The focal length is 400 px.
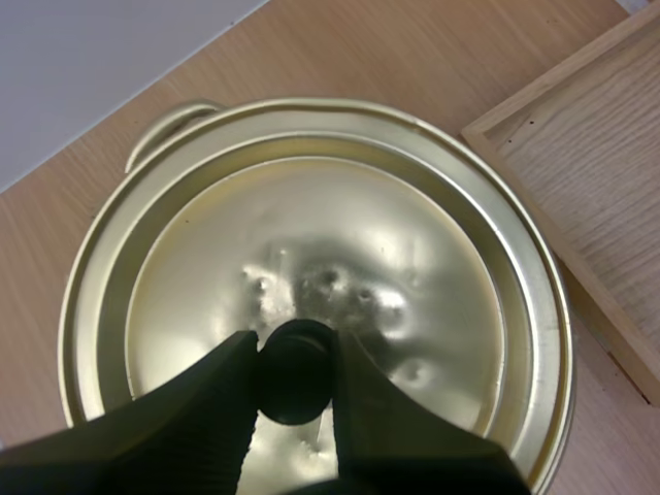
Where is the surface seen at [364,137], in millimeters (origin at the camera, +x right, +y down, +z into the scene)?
(9, -36, 133)

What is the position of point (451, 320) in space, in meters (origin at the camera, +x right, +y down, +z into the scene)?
(0.040, 0.026, 0.139)

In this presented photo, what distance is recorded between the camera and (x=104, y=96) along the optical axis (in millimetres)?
246

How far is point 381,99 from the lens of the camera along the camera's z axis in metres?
0.235

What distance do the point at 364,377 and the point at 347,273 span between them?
59mm

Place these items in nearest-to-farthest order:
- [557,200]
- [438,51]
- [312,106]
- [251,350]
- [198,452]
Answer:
[198,452] → [251,350] → [312,106] → [557,200] → [438,51]

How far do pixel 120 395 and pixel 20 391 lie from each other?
15.0cm

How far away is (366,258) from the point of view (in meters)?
0.142

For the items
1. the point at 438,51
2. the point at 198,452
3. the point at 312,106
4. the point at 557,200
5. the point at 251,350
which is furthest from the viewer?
the point at 438,51

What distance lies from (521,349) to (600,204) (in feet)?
0.373

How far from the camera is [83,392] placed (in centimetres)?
13.7

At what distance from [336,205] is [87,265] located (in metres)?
0.090

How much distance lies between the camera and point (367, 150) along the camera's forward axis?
13.6 cm

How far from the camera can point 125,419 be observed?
0.069 m

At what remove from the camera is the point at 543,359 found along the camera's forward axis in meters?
0.130

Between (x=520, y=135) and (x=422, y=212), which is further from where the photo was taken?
(x=520, y=135)

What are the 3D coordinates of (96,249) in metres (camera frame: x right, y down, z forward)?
(-0.085, 0.001, 0.140)

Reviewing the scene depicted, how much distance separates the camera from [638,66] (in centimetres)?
20.8

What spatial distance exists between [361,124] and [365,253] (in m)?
0.044

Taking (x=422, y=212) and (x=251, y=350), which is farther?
(x=422, y=212)

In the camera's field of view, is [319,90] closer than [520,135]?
No

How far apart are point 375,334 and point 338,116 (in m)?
0.076

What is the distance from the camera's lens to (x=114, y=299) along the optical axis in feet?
0.469
